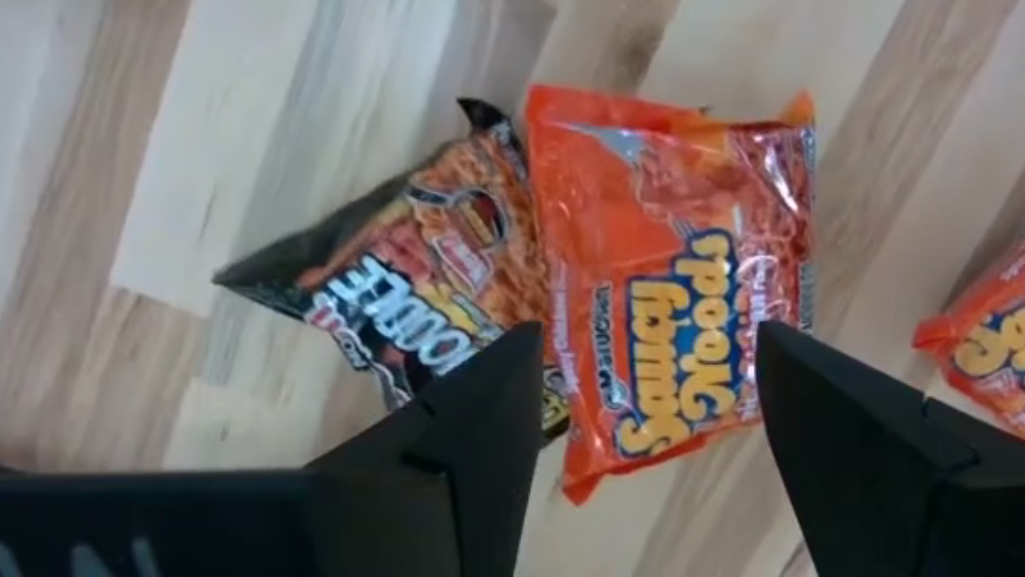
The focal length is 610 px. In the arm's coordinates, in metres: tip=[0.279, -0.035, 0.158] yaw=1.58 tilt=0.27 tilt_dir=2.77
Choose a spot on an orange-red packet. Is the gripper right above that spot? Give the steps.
Orange-red packet: at (674, 190)
Going straight down, the gripper lands at: (593, 269)
Gap right in the picture ~ 0.029 m
Gap up in the picture ~ 0.027 m
Picture right, in the arm's axes = (cos(yaw), sin(yaw)) = (cos(1.58), sin(1.58)) = (-0.009, 1.000)
Picture up, in the arm's axes = (-sin(yaw), cos(yaw)) = (-1.000, -0.009)
Move = gap right * picture right + gap up * picture up = 0.029 * (-0.009, 1.000) + 0.027 * (-1.000, -0.009) = (-0.027, 0.029) m
New position = tip + move = (0.279, -0.035) + (-0.027, 0.029) = (0.252, -0.006) m
Length of the move = sqrt((-0.027)**2 + 0.029**2) = 0.040 m
Lined up (within 0.02 m)? 0.040 >= 0.02, so no
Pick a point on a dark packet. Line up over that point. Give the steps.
Dark packet: at (410, 275)
Going straight down, the gripper lands at: (593, 269)
Gap right in the picture ~ -0.064 m
Gap up in the picture ~ -0.002 m
Picture right, in the arm's axes = (cos(yaw), sin(yaw)) = (cos(1.58), sin(1.58)) = (-0.009, 1.000)
Picture up, in the arm's axes = (-sin(yaw), cos(yaw)) = (-1.000, -0.009)
Move = gap right * picture right + gap up * picture up = -0.064 * (-0.009, 1.000) + (-0.002) * (-1.000, -0.009) = (0.003, -0.064) m
New position = tip + move = (0.279, -0.035) + (0.003, -0.064) = (0.282, -0.099) m
Length of the move = sqrt(0.003**2 + (-0.064)**2) = 0.064 m
Lined up already (within 0.02 m)? 0.064 >= 0.02, so no
